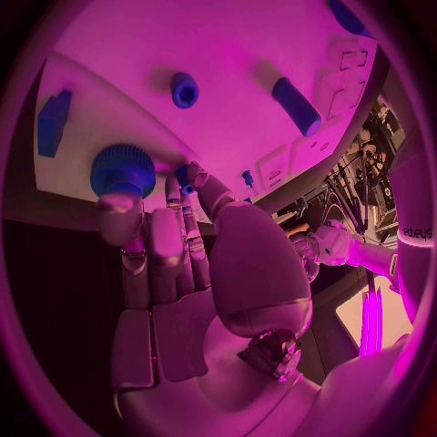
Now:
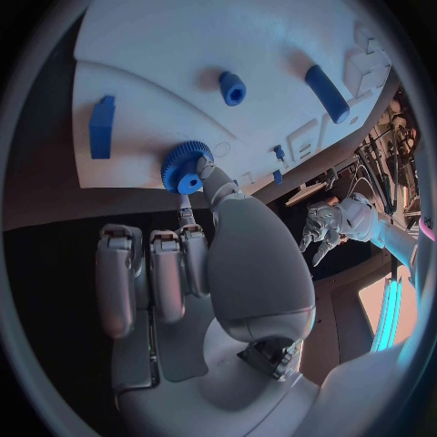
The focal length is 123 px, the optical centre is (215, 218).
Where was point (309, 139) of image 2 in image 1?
[279, 166]
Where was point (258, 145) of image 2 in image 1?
[223, 168]
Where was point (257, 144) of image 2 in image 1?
[222, 167]
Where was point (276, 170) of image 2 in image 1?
[246, 198]
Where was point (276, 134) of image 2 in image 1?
[243, 157]
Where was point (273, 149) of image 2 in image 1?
[242, 175]
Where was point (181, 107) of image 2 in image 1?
[135, 114]
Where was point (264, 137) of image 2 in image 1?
[230, 160]
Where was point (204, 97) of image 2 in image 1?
[156, 101]
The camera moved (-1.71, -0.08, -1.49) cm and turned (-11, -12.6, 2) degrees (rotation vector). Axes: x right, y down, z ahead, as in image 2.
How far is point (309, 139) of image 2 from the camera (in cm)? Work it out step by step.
Match in image 1: (279, 166)
Lens distortion: too large to triangulate
Depth: about 15.2 cm
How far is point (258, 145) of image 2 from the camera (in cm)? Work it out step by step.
Match in image 1: (223, 168)
Lens distortion: too large to triangulate
Depth: about 14.7 cm
